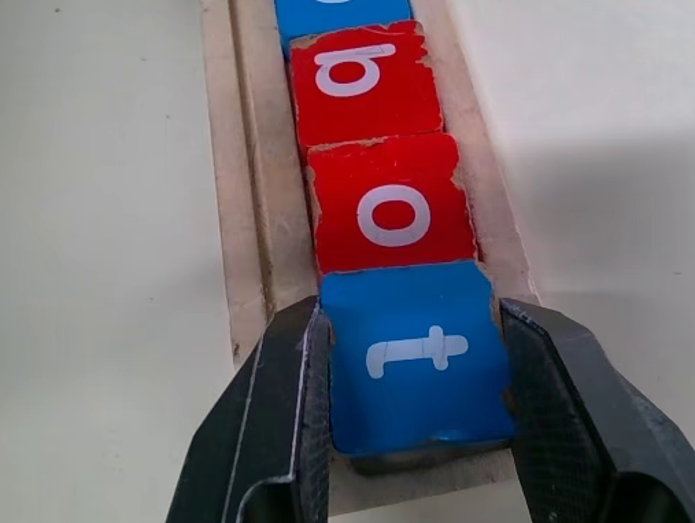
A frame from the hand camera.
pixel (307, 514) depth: 0.062m
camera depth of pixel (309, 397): 0.070m
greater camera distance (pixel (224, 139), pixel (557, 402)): pixel (224, 139)
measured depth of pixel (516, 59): 0.132m
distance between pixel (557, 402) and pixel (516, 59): 0.094m
